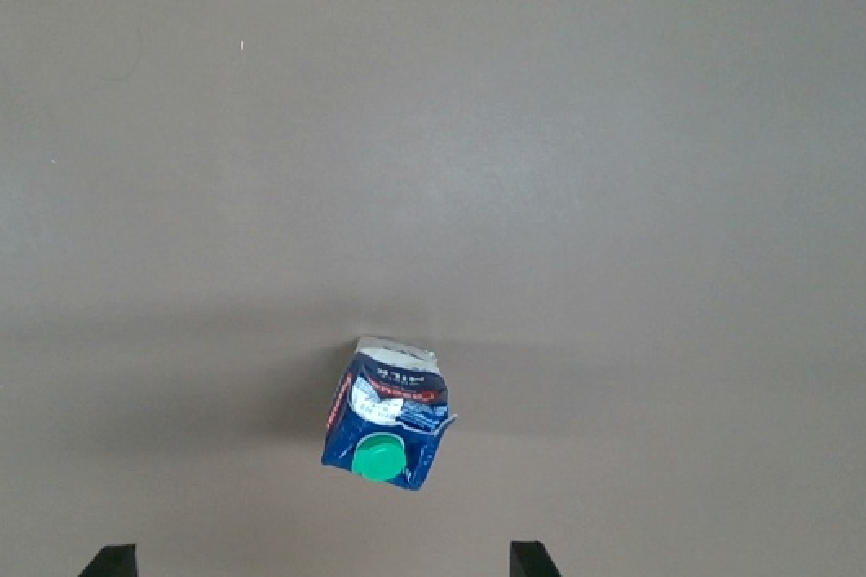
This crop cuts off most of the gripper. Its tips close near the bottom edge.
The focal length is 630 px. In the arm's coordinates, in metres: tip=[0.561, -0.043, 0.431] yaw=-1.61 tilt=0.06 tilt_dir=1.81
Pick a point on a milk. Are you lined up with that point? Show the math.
Milk: pixel (385, 419)
Going straight down, the gripper lands at: (376, 326)
Error right in the image ≈ 0.012 m
Error up in the image ≈ -0.033 m
Image right, in the arm's axes = (cos(yaw), sin(yaw)) = (cos(-1.61), sin(-1.61)) = (-0.039, -0.999)
Image up, in the arm's axes = (-sin(yaw), cos(yaw)) = (0.999, -0.039)
Move = error right × image right + error up × image up = 0.012 × (-0.039, -0.999) + (-0.033) × (0.999, -0.039) = (-0.033, -0.011) m
New position = tip + move = (0.561, -0.043) + (-0.033, -0.011) = (0.528, -0.054) m
Length of the move = √((-0.033)² + (-0.011)²) = 0.035 m
Lined up (within 0.02 m)? 0.035 ≥ 0.02, so no
